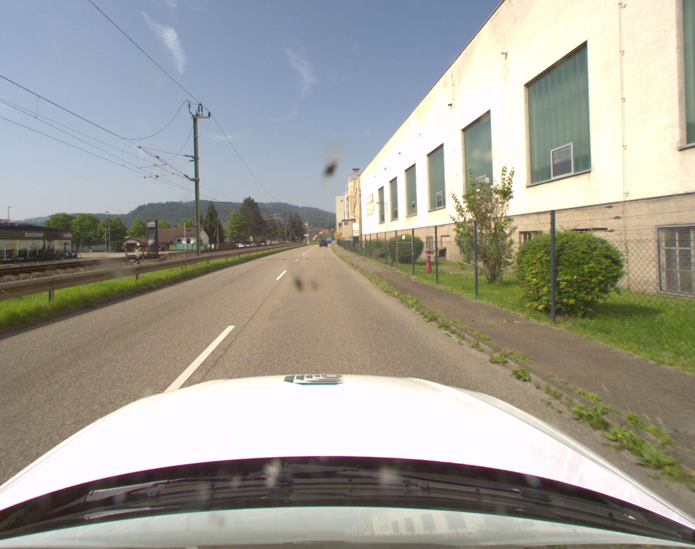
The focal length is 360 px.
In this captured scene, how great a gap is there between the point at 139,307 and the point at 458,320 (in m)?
6.99

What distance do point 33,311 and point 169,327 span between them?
291cm

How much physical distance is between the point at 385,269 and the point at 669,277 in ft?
31.3

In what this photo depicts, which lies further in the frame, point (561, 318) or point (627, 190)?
point (627, 190)

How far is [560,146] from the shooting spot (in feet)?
42.3

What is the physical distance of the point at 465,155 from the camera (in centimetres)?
1981

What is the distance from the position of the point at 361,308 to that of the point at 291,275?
26.2 feet

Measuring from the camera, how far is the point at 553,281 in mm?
6379

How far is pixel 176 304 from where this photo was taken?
8540 mm

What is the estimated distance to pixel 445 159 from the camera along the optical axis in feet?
72.5

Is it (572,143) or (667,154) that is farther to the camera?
(572,143)

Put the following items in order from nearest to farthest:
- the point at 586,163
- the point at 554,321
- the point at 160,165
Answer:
the point at 554,321, the point at 586,163, the point at 160,165

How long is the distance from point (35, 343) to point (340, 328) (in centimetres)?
477

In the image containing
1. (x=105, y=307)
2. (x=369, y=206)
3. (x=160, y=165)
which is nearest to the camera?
(x=105, y=307)

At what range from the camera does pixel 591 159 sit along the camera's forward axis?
11.3 m

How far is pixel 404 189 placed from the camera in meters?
31.2

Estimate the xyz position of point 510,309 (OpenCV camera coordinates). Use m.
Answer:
(3.15, 0.65, 7.59)

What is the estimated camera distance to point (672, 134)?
29.8 ft

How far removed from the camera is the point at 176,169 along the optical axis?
79.9 feet

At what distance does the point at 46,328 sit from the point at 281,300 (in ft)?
16.1

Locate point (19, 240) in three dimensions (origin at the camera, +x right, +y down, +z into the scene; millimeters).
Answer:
(-39155, -3817, 38213)

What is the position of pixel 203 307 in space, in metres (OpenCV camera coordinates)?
(-3.37, 0.75, 8.05)

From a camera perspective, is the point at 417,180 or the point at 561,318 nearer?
the point at 561,318
